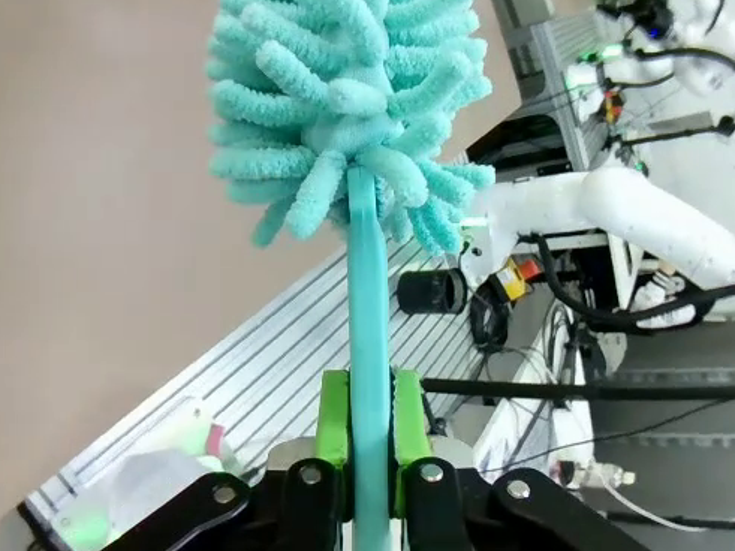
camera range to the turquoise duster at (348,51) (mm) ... 125
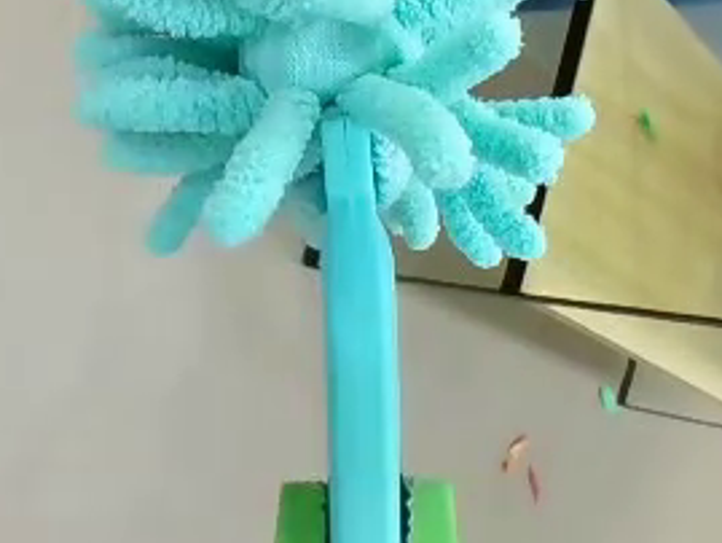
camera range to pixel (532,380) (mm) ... 758
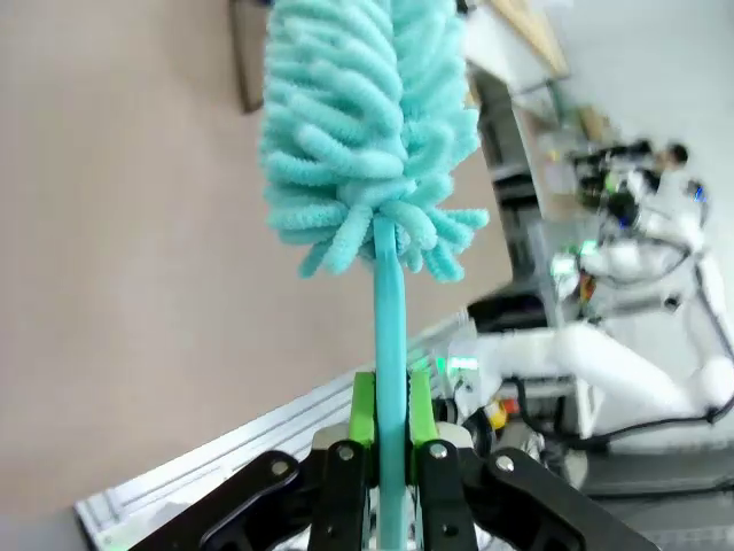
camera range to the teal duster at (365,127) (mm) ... 119
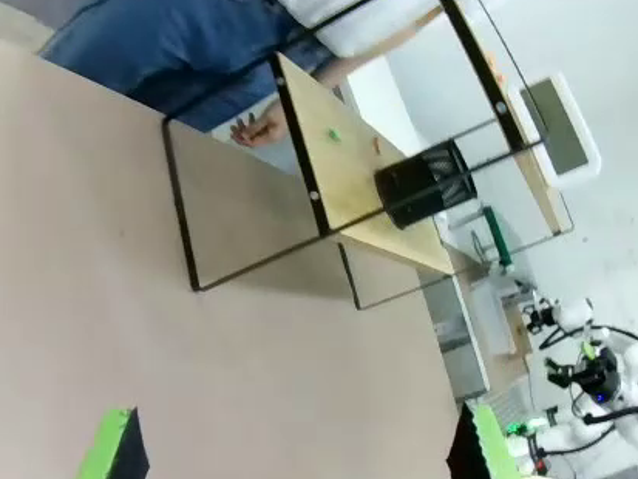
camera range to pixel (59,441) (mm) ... 346
